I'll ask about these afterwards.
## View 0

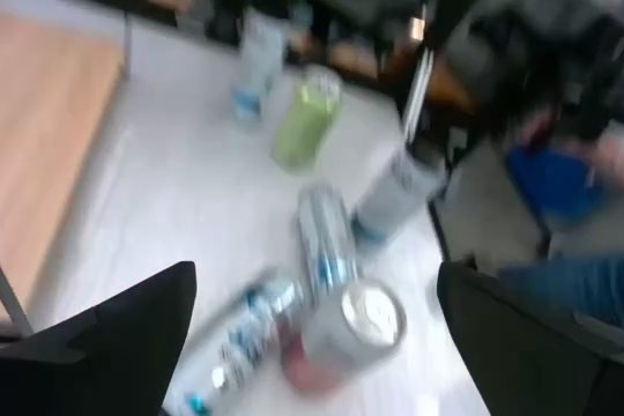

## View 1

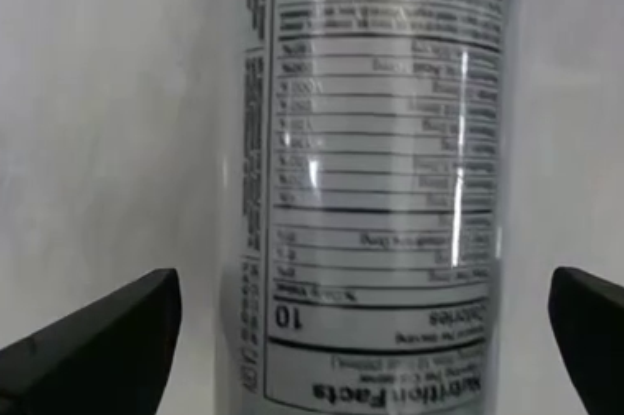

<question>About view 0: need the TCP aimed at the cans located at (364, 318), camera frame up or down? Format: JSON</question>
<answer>{"result": "down"}</answer>
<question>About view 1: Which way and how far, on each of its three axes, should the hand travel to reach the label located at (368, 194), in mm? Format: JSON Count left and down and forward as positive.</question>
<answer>{"left_mm": 3, "down_mm": -29, "forward_mm": -17}</answer>
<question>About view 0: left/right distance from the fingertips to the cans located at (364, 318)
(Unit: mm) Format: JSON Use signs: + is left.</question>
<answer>{"left_mm": -50}</answer>
